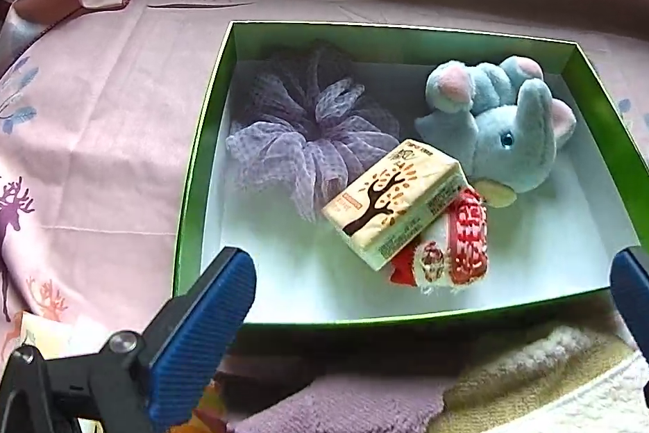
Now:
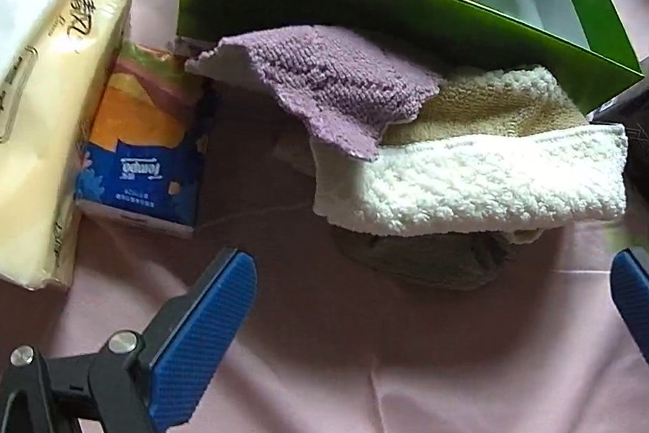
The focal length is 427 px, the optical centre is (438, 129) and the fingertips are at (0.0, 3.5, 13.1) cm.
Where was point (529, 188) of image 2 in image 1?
out of view
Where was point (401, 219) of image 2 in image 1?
out of view
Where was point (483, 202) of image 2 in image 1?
out of view
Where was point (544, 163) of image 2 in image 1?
[565, 430]
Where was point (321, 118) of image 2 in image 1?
out of view
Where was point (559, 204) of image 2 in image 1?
out of view
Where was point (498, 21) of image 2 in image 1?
[502, 312]
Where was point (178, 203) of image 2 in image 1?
out of view
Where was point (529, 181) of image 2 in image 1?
out of view
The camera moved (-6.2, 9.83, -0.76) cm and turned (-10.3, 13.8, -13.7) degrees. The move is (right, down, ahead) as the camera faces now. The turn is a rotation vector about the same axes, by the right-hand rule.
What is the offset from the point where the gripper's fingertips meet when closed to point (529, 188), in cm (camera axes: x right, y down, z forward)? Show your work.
In image 1: out of view, so can't triangulate
Depth by eye ≈ 17.4 cm
Right of the camera = (x - centre x) × depth / focal length = (529 - 438) × 17.4 / 427 = 3.7 cm
Down from the camera = (y - centre y) × depth / focal length = (188 - 129) × 17.4 / 427 = 2.4 cm
Offset = (right, down, depth) - fingertips = (3.7, 2.4, 17.4) - (0.0, 3.5, 13.1) = (3.7, -1.1, 4.3) cm
Is that point where the fingertips would close? no
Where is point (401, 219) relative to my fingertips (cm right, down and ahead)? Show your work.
In image 1: out of view, so can't triangulate
Depth by eye ≈ 14.9 cm
Right of the camera = (x - centre x) × depth / focal length = (401 - 438) × 14.9 / 427 = -1.3 cm
Down from the camera = (y - centre y) × depth / focal length = (219 - 129) × 14.9 / 427 = 3.1 cm
Offset = (right, down, depth) - fingertips = (-1.3, 3.1, 14.9) - (0.0, 3.5, 13.1) = (-1.3, -0.4, 1.8) cm
Is that point where the fingertips would close? no
